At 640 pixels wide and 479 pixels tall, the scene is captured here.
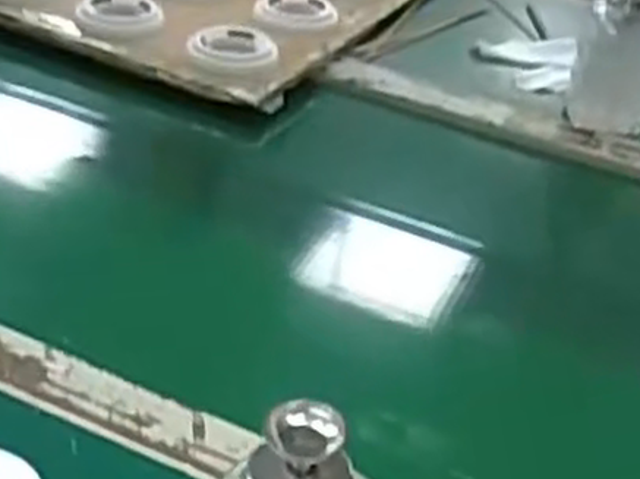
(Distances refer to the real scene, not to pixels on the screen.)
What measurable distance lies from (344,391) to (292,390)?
0.05m

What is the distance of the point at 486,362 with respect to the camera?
108.0cm

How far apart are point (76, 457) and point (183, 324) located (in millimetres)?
558

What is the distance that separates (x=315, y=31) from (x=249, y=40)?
79mm

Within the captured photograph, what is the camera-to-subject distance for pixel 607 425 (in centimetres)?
104.5

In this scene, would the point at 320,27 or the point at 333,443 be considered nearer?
the point at 333,443

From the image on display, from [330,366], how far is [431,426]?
0.12 meters

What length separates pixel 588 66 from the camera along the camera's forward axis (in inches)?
35.10

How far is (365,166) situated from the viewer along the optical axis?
1078 millimetres

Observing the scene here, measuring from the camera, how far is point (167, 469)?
510 mm

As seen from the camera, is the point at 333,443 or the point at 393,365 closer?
the point at 333,443

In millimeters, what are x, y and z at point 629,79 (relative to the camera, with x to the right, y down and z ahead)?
(242, -125, 885)

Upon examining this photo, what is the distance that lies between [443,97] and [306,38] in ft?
0.43

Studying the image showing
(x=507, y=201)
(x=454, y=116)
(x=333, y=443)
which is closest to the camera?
(x=333, y=443)

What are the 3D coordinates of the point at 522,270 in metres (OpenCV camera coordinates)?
(0.190, 0.029, 1.054)

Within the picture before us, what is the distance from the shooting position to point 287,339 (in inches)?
43.20

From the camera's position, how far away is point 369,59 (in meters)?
0.99

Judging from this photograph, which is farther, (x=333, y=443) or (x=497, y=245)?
(x=497, y=245)

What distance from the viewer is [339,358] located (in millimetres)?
1105

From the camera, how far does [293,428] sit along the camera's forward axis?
1.206 ft

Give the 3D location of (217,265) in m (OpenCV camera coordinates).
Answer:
(-0.100, 0.026, 1.083)

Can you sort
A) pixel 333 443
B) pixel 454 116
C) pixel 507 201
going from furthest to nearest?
1. pixel 507 201
2. pixel 454 116
3. pixel 333 443

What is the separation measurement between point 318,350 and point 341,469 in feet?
2.37
